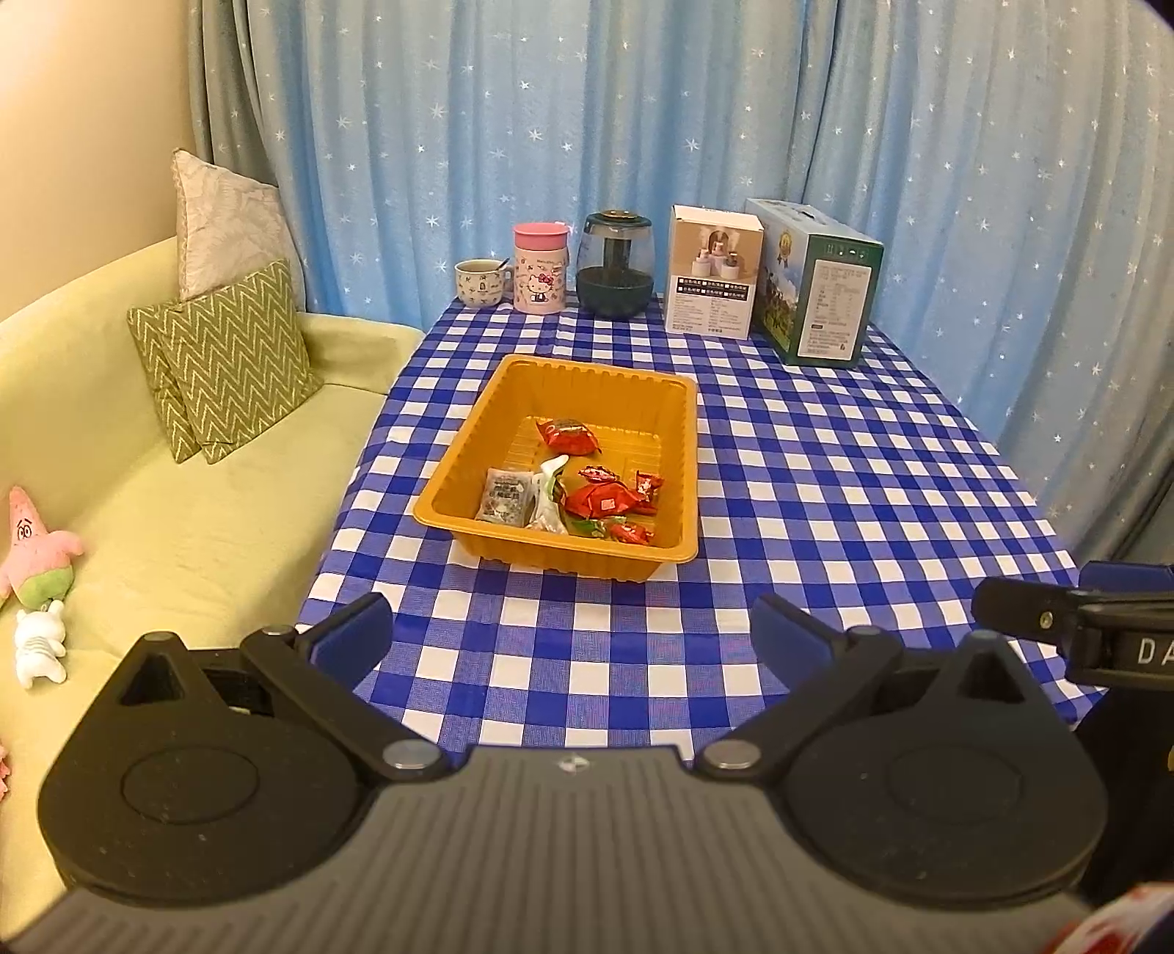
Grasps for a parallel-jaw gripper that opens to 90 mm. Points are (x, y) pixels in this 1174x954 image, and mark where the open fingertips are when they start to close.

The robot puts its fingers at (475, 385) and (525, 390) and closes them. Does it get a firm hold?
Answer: No

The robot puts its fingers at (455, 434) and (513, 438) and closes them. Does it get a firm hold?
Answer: Yes

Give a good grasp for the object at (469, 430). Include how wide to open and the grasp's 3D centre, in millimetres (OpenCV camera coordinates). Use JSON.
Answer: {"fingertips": [[451, 434], [523, 441]], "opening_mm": 73, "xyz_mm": [-83, -26, 533]}

